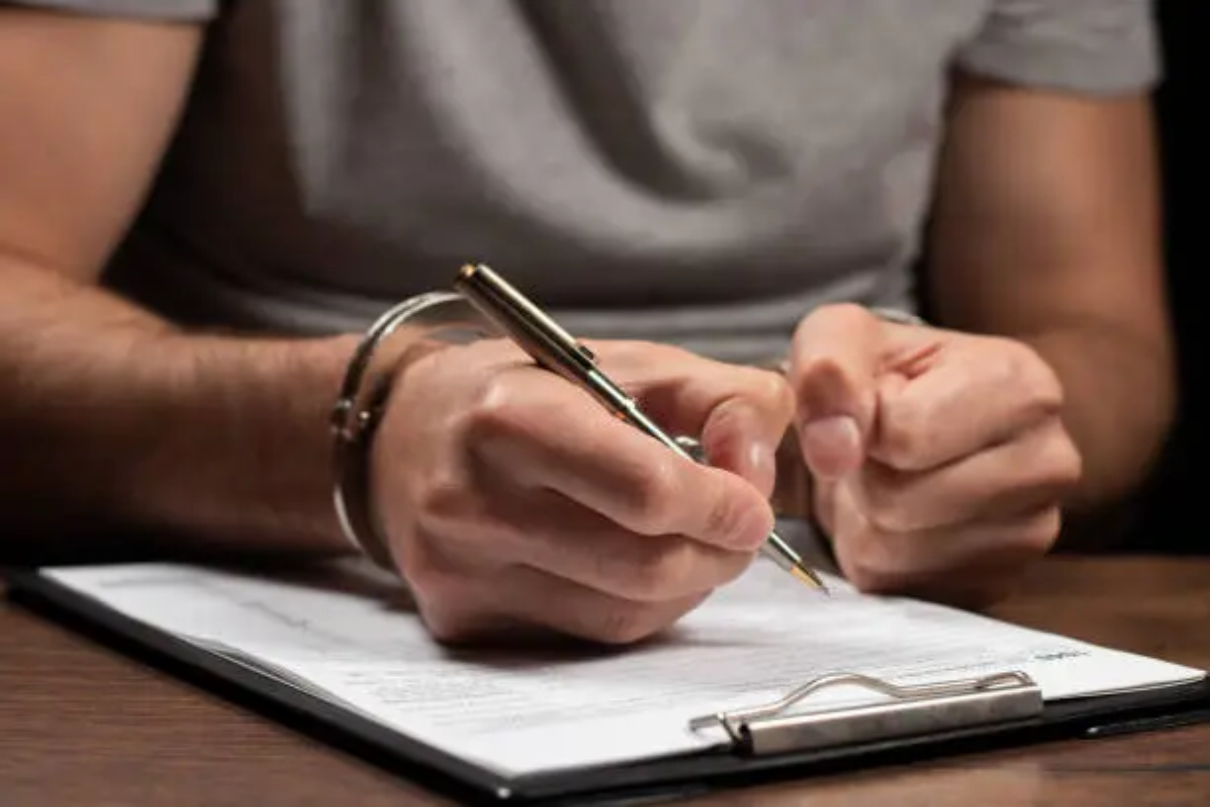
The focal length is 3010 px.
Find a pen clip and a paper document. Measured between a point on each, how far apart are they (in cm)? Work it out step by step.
Pen clip: at (522, 321), depth ≈ 77.8 cm
Paper document: at (592, 679), depth ≈ 74.6 cm
Gap in the image plane ≈ 9.1 cm
Depth gap = 77.8 − 74.6 = 3.2 cm
Total distance = √(gap in the image plane² + depth gap²) = √(9.1² + 3.2²) = 9.6 cm
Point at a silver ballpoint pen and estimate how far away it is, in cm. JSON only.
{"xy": [586, 374], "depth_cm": 77.5}
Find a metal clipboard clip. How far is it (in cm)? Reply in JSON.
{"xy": [876, 717], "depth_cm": 69.0}
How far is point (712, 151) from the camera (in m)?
1.115
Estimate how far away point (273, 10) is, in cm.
103.4
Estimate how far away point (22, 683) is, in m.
0.762
